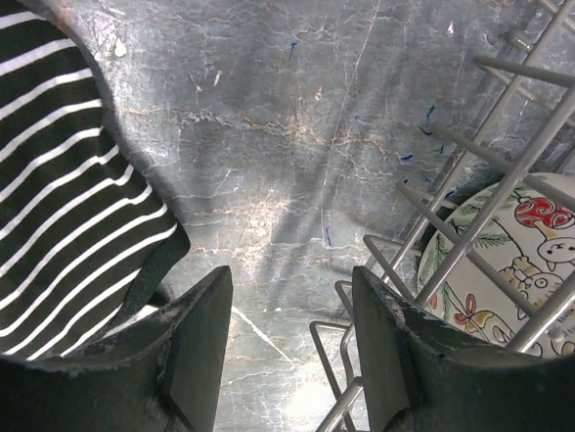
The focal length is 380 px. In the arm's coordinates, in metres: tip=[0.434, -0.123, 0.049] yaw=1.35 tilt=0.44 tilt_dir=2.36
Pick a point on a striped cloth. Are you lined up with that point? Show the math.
Striped cloth: pixel (73, 224)
Where the gripper would land: (273, 232)
Offset right in the picture ≈ -0.073 m
Offset up in the picture ≈ 0.026 m
Picture right, in the arm's axes = (cos(yaw), sin(yaw)) = (cos(1.35), sin(1.35)) = (0.219, 0.976)
Picture up, in the arm's axes = (-sin(yaw), cos(yaw)) = (-0.976, 0.219)
Move = offset right × picture right + offset up × picture up = -0.073 × (0.219, 0.976) + 0.026 × (-0.976, 0.219) = (-0.041, -0.066) m
Goal = tip + move = (0.434, -0.123) + (-0.041, -0.066) = (0.393, -0.189) m
Length of the move = √((-0.041)² + (-0.066)²) = 0.078 m
Lined up (within 0.02 m)? 0.078 ≥ 0.02, so no
